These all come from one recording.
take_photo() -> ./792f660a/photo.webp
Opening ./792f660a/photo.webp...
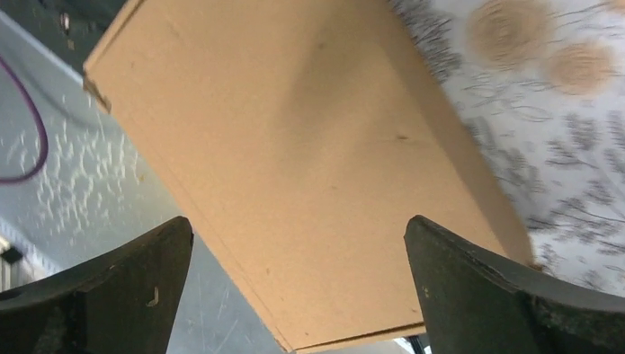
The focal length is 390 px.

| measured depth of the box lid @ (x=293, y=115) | 21.4 centimetres |
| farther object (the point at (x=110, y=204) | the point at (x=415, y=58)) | The point at (x=110, y=204) |
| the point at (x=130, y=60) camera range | 24.0 centimetres |
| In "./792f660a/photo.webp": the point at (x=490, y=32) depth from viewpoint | 21.6 centimetres |
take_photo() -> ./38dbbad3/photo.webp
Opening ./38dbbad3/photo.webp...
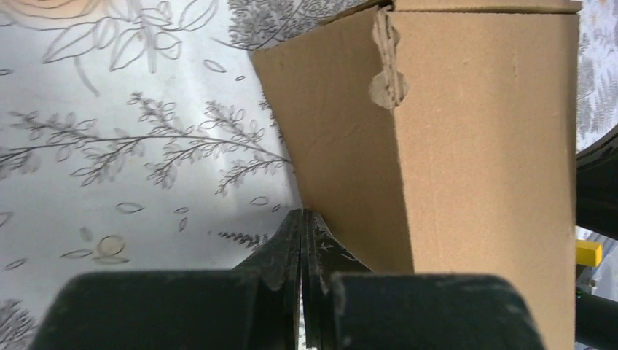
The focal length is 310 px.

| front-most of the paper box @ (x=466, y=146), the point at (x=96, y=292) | The point at (x=96, y=292) |
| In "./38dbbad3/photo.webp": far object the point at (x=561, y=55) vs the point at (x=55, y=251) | The point at (x=561, y=55) |
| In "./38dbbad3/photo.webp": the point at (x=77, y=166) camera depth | 10.1 centimetres |
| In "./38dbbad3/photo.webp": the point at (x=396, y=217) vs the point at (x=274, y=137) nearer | The point at (x=396, y=217) |
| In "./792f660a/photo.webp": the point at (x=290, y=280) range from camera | 27.2 centimetres |
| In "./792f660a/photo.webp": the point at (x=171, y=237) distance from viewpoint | 12.1 centimetres |
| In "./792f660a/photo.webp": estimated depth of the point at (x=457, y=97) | 23.9 centimetres |
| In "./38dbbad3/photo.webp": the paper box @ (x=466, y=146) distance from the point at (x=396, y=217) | 4.4 centimetres |
